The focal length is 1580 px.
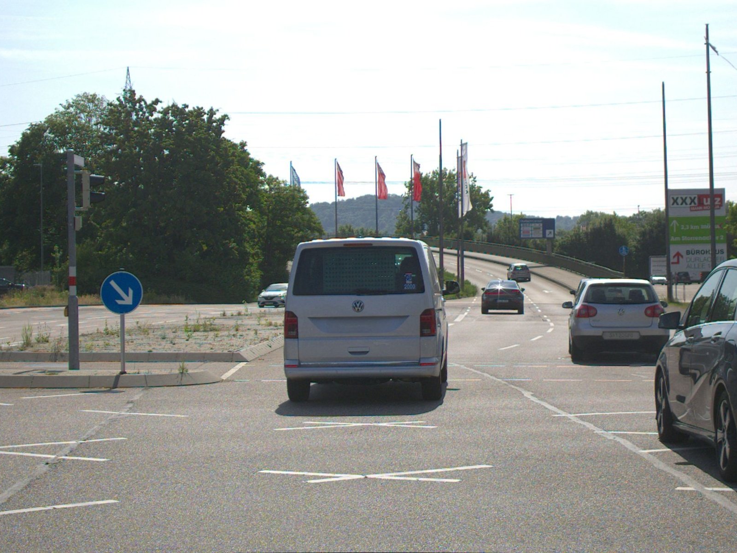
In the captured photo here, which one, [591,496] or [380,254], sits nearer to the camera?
[591,496]

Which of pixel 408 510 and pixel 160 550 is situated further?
pixel 408 510

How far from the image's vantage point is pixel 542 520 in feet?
30.6

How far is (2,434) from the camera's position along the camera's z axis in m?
14.7

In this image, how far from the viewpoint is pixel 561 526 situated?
9.06m

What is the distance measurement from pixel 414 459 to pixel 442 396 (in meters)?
5.54

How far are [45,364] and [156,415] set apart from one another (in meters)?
10.3

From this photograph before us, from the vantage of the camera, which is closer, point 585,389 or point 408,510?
point 408,510

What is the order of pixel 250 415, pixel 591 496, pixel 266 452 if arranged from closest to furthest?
pixel 591 496
pixel 266 452
pixel 250 415

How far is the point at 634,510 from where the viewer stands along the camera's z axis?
9581 mm

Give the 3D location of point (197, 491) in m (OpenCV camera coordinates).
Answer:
(-1.17, 1.45, 10.75)

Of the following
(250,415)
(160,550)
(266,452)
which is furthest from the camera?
(250,415)

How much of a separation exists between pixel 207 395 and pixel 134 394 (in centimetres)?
92

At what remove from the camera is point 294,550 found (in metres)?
8.32

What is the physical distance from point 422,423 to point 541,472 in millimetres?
4099

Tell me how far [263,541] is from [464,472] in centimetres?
317

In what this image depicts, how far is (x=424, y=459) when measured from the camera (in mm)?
12487

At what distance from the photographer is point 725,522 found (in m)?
9.03

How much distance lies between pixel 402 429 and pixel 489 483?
4080 millimetres

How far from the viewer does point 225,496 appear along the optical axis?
10483 mm

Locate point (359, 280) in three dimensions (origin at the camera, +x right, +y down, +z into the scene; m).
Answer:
(-0.10, 0.04, 17.62)

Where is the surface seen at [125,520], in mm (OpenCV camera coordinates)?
(-1448, 1438, 9385)

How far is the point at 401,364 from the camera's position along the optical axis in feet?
57.4
